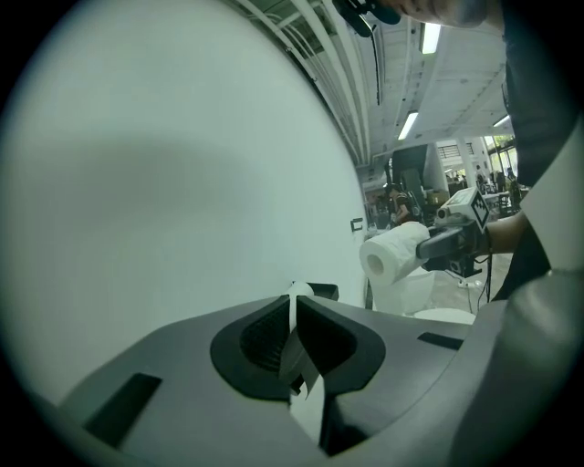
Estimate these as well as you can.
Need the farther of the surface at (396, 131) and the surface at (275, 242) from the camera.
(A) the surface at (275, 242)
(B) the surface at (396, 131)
(B) the surface at (396, 131)

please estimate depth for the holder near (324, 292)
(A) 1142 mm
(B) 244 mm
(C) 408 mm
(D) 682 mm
(B) 244 mm

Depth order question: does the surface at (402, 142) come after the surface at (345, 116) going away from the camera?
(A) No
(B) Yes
(B) Yes

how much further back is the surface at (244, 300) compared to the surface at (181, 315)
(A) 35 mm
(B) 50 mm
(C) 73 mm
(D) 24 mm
(C) 73 mm

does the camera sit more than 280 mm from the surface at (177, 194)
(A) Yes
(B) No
(B) No

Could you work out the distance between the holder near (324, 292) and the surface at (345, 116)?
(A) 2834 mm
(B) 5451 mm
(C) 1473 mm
(A) 2834 mm

